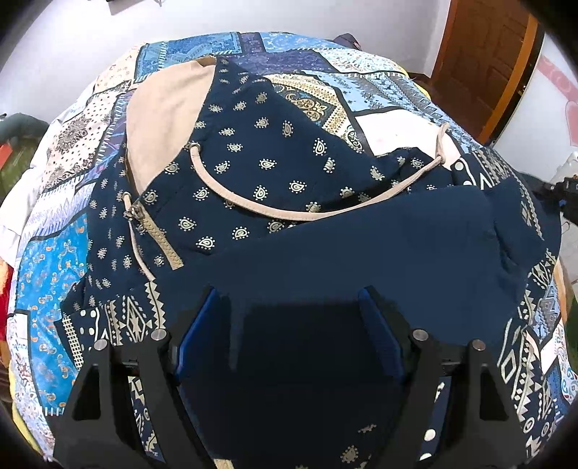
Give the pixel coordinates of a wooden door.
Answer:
[484, 61]

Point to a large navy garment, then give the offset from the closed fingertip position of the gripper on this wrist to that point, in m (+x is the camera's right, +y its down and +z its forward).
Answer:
[275,173], offset (-0.010, -0.075, 0.019)

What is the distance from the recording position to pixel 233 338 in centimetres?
11.4

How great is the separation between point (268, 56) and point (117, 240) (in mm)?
356

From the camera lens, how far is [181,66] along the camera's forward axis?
20.2 cm

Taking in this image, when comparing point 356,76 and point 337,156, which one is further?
point 356,76

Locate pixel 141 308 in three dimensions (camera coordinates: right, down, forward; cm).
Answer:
(-12.1, 6.2, 14.4)

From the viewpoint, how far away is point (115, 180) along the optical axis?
17.0 centimetres

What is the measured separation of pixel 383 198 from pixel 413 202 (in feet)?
0.090

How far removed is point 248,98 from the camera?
0.160 meters

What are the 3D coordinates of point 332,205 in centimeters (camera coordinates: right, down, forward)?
(2.9, -1.8, 14.7)

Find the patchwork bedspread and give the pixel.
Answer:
(54, 260)

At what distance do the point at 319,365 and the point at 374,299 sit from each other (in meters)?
0.045

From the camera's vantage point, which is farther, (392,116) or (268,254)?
(392,116)

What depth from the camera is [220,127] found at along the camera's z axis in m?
0.158

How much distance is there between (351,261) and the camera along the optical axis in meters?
0.121

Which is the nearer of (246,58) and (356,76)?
(356,76)

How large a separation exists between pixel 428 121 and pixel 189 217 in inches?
9.51

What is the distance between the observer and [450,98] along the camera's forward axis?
125.8cm

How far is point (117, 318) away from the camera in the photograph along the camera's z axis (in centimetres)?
14.6
